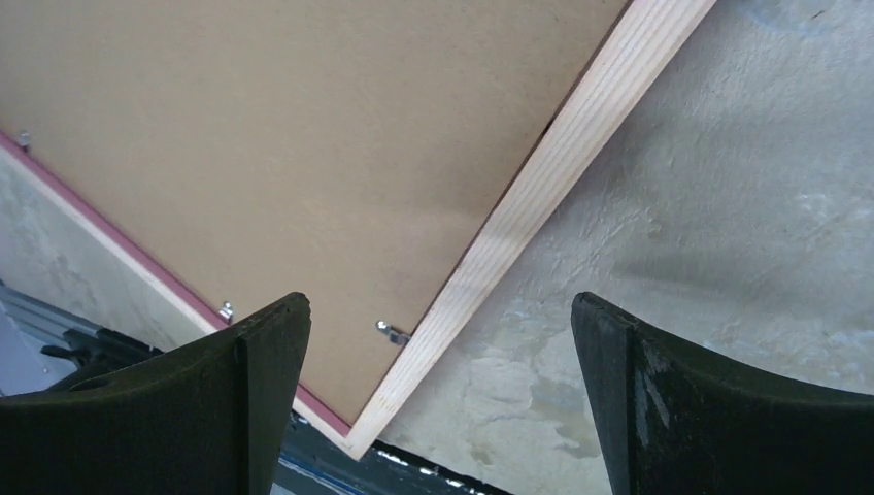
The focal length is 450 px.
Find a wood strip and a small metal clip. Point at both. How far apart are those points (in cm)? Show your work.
Wood strip: pixel (657, 25), depth ≈ 11.2 cm
Small metal clip: pixel (399, 337), depth ≈ 23.0 cm
Offset across the image ≈ 12.6 cm
Depth offset = 23.0 - 11.2 = 11.8 cm
Distance = sqrt(offset across the image^2 + depth offset^2) = sqrt(12.6^2 + 11.8^2) = 17.3 cm
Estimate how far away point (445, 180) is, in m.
0.172
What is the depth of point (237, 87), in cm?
20.2
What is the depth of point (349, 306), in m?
0.239
